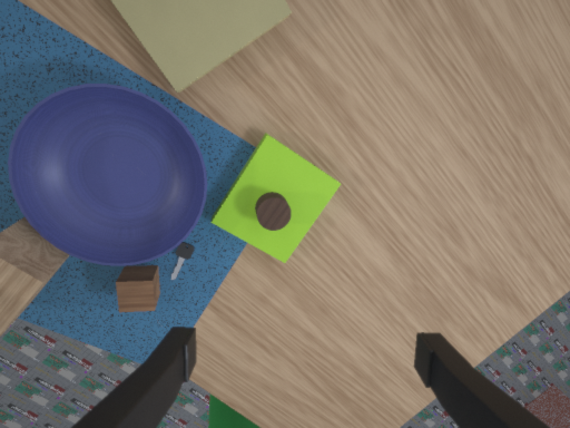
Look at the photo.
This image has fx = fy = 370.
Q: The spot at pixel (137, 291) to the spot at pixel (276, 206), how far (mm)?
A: 191 mm
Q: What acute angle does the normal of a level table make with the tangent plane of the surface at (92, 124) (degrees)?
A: 59 degrees
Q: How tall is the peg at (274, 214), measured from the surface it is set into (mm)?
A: 25 mm
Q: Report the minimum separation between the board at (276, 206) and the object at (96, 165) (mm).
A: 28 mm
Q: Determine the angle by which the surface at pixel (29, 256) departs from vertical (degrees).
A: 0 degrees
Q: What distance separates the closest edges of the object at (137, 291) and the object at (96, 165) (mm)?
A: 24 mm
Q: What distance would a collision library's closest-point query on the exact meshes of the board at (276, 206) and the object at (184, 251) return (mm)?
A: 44 mm
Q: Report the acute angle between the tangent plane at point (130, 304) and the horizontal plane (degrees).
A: 0 degrees
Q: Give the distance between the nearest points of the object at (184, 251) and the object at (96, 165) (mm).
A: 33 mm
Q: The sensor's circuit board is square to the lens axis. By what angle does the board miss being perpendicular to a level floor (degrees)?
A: 69 degrees
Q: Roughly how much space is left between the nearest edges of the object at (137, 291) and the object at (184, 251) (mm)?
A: 15 mm
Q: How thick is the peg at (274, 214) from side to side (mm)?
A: 40 mm
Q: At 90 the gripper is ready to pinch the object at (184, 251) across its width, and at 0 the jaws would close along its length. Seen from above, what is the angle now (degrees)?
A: 64 degrees
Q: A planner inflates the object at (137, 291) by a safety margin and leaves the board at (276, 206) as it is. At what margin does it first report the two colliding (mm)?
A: 92 mm
